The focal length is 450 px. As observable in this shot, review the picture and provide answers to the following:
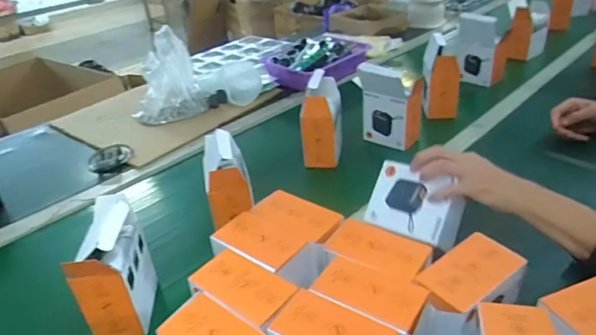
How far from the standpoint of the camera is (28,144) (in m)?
1.051

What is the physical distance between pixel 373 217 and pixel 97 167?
1.977ft

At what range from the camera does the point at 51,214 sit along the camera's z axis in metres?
0.821

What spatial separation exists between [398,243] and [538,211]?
19.6 centimetres

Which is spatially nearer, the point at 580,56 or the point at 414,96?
the point at 414,96

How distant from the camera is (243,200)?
0.642 metres

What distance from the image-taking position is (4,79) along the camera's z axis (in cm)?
186.1

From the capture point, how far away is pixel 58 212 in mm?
823

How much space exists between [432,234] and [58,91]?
185.3cm

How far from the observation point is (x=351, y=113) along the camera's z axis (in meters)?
0.966

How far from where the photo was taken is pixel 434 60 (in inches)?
40.09

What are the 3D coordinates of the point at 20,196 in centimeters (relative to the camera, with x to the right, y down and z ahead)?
(-55.0, 5.8, 88.8)

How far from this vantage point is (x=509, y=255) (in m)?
0.492

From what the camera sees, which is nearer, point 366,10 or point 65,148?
point 65,148

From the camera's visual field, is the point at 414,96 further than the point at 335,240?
Yes

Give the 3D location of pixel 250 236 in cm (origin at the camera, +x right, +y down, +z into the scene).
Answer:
(-6.0, 8.7, 56.5)

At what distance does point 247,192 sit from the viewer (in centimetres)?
64.8

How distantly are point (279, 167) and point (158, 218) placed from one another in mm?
354

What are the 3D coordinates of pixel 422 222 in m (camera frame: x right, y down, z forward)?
(0.168, 0.075, 0.606)

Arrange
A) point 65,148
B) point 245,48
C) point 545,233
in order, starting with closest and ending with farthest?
1. point 545,233
2. point 65,148
3. point 245,48

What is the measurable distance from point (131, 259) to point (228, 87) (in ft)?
2.222

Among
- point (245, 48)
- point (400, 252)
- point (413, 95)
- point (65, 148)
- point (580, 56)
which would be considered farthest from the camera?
point (245, 48)

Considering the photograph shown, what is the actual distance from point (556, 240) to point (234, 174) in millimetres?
427
